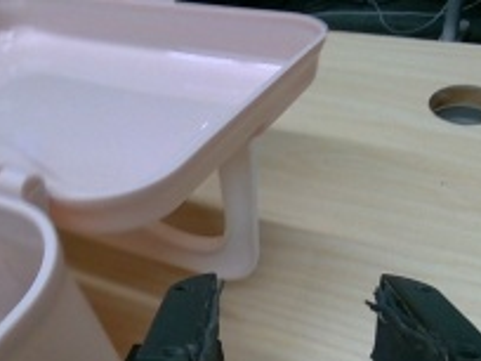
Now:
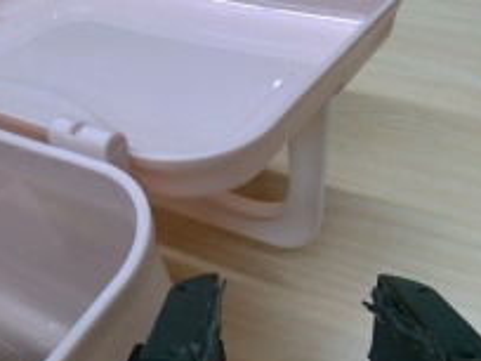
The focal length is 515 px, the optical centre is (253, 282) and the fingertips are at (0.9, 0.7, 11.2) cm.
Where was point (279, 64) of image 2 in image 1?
[206, 107]
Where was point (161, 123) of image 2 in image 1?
[95, 166]
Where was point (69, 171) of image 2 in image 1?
out of view
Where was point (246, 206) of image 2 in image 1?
[187, 241]
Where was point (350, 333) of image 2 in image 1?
out of view
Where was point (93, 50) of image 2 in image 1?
[39, 101]
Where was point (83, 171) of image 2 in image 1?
[2, 210]
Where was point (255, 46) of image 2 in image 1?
[191, 92]
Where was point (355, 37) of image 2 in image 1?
[273, 80]
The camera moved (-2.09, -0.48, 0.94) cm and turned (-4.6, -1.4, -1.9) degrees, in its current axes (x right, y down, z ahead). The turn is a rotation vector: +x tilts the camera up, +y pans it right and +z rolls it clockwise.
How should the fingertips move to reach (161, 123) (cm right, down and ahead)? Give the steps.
Match in image 1: (95, 166)
Lens distortion: small
Corrected for the turn = (95, 166) rotated by (4.6, 1.4, 1.9) degrees = (110, 118)
Parallax in x = 110 - 161 = -51 px
Pixels from centre = 110 - 253 = -143 px
Depth = (focal length * move right - pixels from centre * move ahead) / parallax = (515 * (-2.09) - (-143) * 0.94) / (-51) = (-1076.35 - (-134.42)) / (-51) = -941.93 / (-51) = 18.5 cm
Right of the camera = (x - centre x) * depth / focal length = (161 - 253) * 18.5 / 515 = -3.3 cm
Down from the camera = (y - centre y) * depth / focal length = (123 - 282) * 18.5 / 515 = -5.7 cm
Offset = (right, down, depth) - fingertips = (-3.3, -5.7, 18.5) - (0.9, 0.7, 11.2) = (-4.2, -6.4, 7.3) cm
Is that point where the fingertips would close? no
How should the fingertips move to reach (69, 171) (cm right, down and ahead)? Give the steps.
Match in image 1: out of view, so can't triangulate
Depth by eye: about 13.2 cm
Right of the camera = (x - centre x) * depth / focal length = (69 - 253) * 13.2 / 515 = -4.7 cm
Down from the camera = (y - centre y) * depth / focal length = (171 - 282) * 13.2 / 515 = -2.8 cm
Offset = (right, down, depth) - fingertips = (-4.7, -2.8, 13.2) - (0.9, 0.7, 11.2) = (-5.6, -3.5, 2.0) cm
Is that point where the fingertips would close? no
